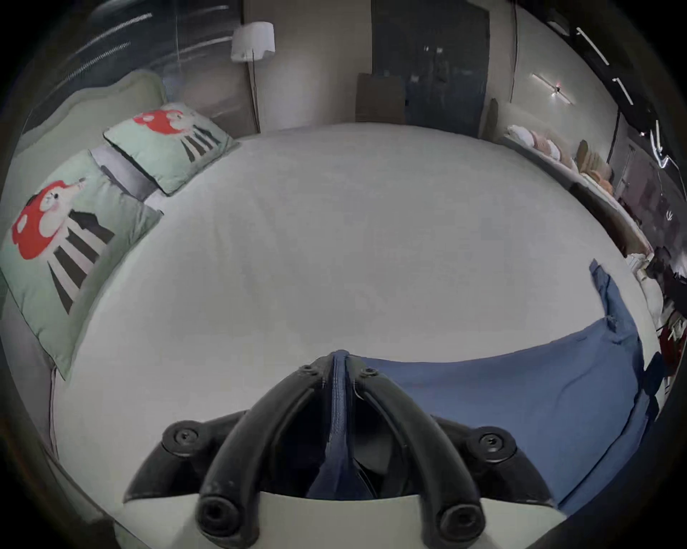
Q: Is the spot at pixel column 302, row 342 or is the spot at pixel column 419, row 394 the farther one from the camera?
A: The spot at pixel column 302, row 342.
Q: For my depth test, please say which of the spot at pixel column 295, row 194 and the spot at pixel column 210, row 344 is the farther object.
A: The spot at pixel column 295, row 194.
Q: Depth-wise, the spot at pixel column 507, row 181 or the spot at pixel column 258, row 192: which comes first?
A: The spot at pixel column 258, row 192.
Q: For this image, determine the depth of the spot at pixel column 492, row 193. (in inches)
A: 13in.
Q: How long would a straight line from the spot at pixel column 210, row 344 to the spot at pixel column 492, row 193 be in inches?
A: 21in.
